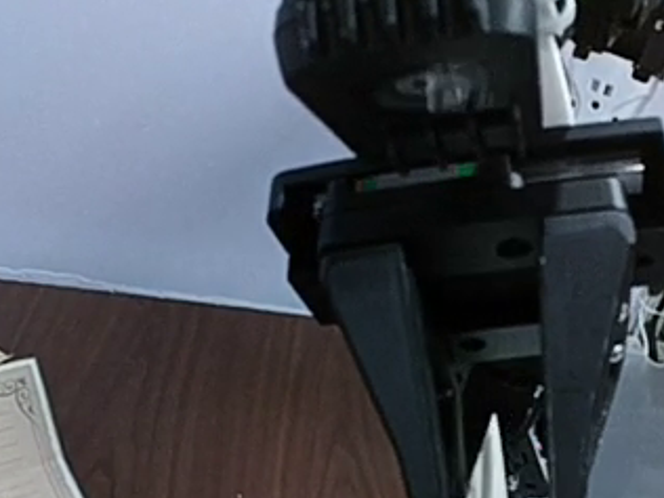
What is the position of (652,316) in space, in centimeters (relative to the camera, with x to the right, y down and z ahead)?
(39.0, 7.5, 79.9)

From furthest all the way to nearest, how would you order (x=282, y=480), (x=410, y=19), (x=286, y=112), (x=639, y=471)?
(x=286, y=112), (x=639, y=471), (x=282, y=480), (x=410, y=19)

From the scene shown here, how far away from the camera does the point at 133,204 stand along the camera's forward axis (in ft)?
2.406

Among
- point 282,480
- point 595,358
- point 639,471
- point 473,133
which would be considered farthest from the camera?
point 639,471

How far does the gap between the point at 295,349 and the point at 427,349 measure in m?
0.537

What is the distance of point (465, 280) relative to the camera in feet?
0.582

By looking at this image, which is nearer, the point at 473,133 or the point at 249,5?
the point at 473,133

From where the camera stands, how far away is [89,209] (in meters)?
0.734

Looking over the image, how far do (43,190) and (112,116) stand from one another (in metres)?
0.114

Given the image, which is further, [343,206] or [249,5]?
[249,5]

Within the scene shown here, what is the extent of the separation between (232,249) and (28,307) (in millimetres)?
223

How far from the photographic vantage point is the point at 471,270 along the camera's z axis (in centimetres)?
16.4

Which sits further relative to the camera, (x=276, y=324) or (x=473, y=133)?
(x=276, y=324)

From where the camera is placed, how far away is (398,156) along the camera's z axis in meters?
0.161

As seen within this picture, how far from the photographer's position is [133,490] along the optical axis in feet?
1.590

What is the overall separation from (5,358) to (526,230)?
1.848ft

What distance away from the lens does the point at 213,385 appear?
0.608 metres

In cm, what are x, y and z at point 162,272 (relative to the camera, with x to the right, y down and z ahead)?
(-18.6, 2.2, 76.6)

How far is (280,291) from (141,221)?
16.9 cm

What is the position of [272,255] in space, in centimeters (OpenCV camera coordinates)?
(-6.4, 0.6, 76.1)

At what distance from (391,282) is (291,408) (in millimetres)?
467

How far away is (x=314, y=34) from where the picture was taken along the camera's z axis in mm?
94

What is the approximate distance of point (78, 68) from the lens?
672mm
